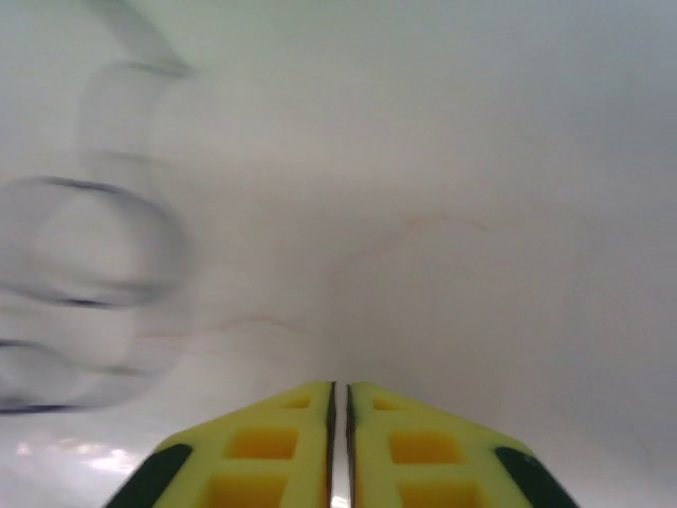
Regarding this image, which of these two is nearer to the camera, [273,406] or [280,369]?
[273,406]

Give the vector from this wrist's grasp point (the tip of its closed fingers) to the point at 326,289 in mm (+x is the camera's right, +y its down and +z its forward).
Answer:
(-4, -24, 23)

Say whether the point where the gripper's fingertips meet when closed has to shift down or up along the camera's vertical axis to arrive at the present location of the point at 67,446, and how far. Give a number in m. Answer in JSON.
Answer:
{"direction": "down", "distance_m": 0.019}

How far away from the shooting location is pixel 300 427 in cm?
7.1

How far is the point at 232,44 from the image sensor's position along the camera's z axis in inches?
4.62

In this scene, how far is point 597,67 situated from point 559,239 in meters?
0.052

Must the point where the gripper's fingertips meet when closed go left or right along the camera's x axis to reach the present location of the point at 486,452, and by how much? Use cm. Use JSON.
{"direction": "right", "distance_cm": 2.1}

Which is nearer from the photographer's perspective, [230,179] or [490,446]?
[490,446]

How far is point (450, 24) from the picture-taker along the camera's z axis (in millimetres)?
119

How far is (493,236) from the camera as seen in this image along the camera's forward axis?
0.389 ft

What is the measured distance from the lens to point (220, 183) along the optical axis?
11.7cm

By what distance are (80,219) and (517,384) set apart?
13.2 centimetres

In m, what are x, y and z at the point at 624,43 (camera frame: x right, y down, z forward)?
(0.085, -0.062, 0.121)

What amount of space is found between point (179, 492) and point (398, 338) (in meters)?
0.074

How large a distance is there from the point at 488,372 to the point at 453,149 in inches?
2.52

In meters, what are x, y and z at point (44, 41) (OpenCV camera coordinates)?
(-0.082, -0.060, 0.116)

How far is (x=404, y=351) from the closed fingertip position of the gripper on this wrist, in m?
0.030

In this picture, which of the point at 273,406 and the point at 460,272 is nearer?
the point at 273,406

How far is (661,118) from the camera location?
0.121 m

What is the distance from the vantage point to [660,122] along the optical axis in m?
0.121

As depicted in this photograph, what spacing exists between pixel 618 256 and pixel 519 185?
3.6cm

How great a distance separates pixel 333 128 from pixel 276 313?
5.5 centimetres

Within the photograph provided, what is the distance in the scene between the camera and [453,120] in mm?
119

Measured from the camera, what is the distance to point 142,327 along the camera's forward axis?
11.5 cm

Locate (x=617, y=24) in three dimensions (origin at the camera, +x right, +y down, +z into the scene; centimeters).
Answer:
(8.2, -6.7, 12.1)
